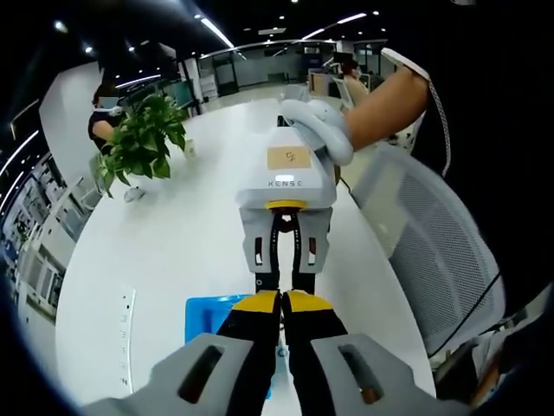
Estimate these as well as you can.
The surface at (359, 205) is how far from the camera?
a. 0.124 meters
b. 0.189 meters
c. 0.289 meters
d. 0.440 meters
d

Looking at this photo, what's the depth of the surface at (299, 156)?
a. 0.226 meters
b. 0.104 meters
b

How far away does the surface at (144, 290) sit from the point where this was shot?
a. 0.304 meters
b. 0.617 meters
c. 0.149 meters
a

